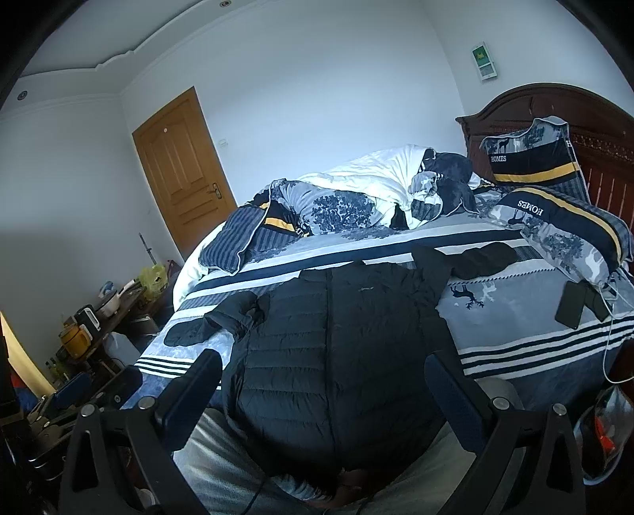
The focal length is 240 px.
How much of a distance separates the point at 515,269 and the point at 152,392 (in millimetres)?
1176

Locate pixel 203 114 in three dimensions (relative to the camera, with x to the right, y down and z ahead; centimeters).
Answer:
(-118.6, -165.2, 185.0)

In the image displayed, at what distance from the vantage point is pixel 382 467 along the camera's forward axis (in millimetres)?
278

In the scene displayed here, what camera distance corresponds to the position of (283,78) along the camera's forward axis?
165.5 cm

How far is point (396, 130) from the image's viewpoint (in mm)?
1839

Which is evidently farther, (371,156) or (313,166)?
(313,166)

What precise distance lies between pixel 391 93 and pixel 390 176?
4.289 feet

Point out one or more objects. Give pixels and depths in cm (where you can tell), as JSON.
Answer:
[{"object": "black puffer jacket", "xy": [337, 337], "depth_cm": 47.4}, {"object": "dark phone", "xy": [571, 304]}, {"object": "wooden headboard", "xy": [594, 130]}, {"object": "blue patterned bed", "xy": [526, 329]}]

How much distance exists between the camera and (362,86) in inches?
65.21

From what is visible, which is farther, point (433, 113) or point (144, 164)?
point (144, 164)

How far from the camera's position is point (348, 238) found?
3.660 feet

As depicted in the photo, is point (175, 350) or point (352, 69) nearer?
point (175, 350)

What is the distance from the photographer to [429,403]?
1.019ft

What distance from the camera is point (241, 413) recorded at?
35.8 centimetres

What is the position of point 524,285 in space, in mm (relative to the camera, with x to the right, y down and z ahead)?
(566, 26, 491)

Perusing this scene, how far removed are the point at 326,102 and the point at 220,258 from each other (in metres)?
1.681

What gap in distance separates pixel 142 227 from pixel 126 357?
160.5 cm

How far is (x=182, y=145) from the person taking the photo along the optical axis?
2020 mm
